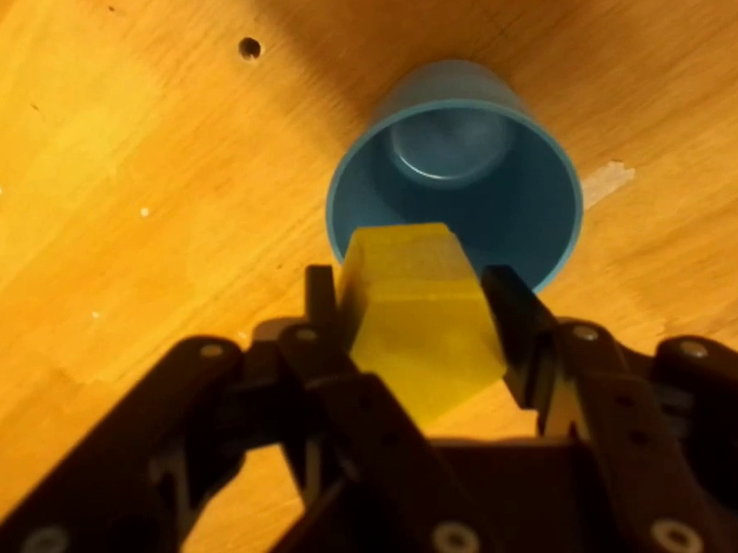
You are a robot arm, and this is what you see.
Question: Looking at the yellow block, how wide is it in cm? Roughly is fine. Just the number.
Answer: 3

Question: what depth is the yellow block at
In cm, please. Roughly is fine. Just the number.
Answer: 13

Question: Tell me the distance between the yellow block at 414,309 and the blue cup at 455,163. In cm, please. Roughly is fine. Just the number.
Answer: 13

